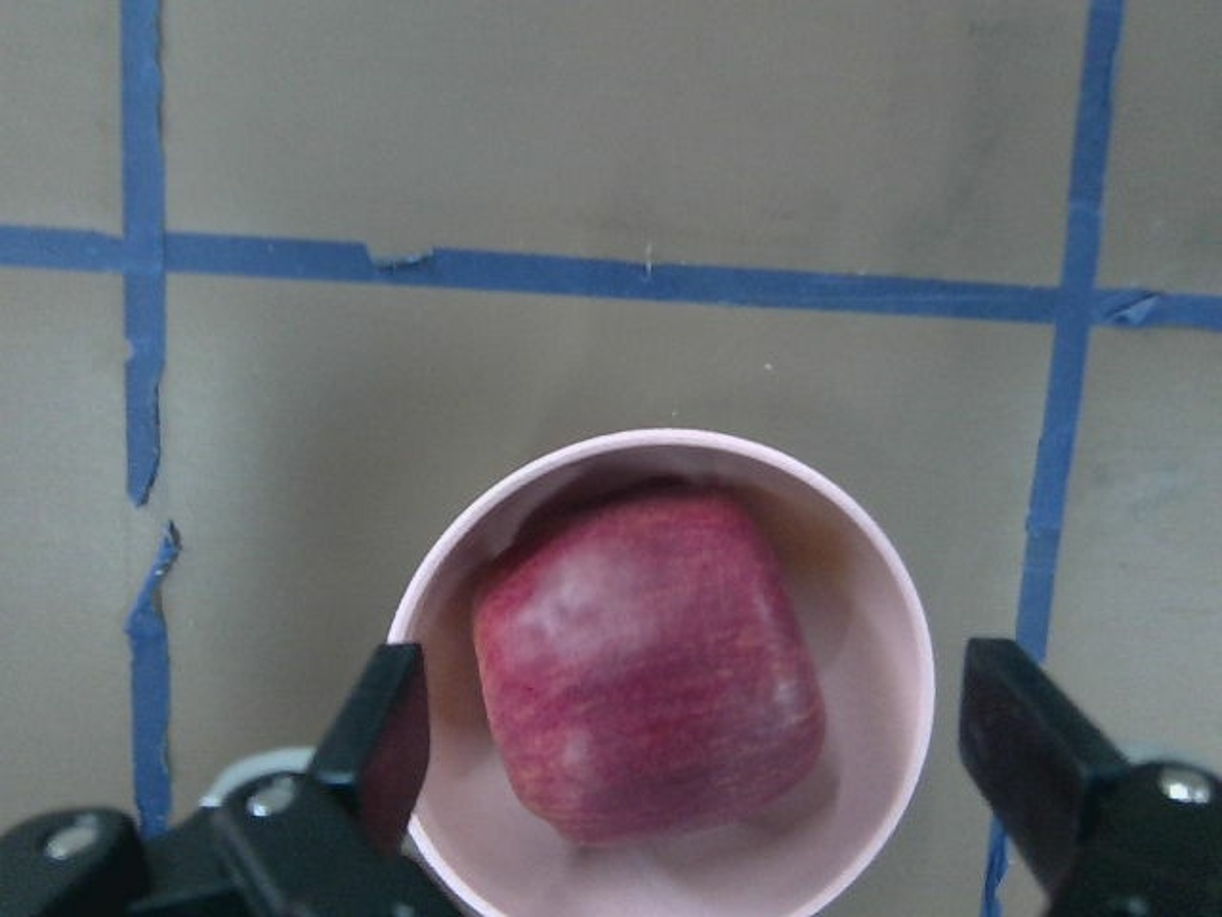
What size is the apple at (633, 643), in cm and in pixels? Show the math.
True span ≈ 7.0 cm
Edges: (589, 509), (695, 828)
Span in the image = √((695 − 589)² + (828 − 509)²) = 336 px
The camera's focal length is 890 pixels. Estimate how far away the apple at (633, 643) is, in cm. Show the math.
Depth = focal length × true span ÷ span in the image = 890 × 7.0 ÷ 336 = 18.5 cm
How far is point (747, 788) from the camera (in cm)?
18.3
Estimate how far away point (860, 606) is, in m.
0.208
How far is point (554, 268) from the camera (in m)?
0.229
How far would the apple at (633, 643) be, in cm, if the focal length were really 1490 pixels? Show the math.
Depth = focal length × true span ÷ span in the image = 1490 × 7.0 ÷ 336 = 31.0 cm
